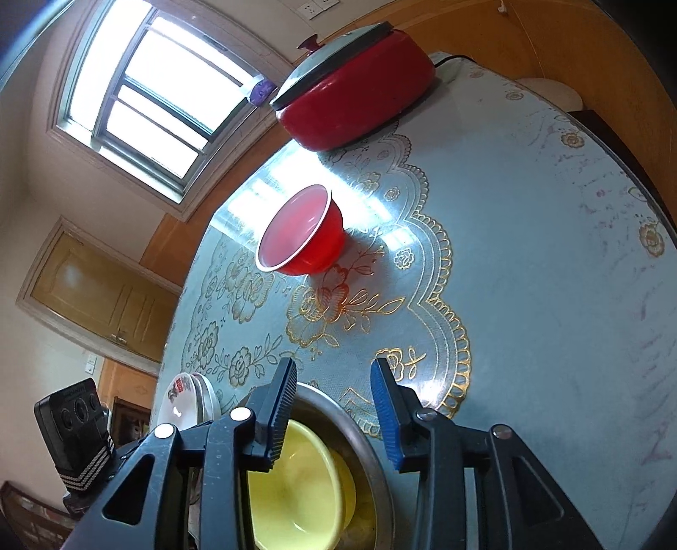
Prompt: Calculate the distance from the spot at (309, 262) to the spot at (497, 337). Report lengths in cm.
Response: roughly 17.6 cm

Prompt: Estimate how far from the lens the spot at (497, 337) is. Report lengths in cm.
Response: roughly 14.1 cm

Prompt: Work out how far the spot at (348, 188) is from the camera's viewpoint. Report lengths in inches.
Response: roughly 13.2 in

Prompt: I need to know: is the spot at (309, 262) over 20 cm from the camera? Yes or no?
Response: yes

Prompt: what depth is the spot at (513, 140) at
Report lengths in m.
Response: roughly 0.182 m

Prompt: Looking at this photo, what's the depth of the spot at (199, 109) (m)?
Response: roughly 1.123 m

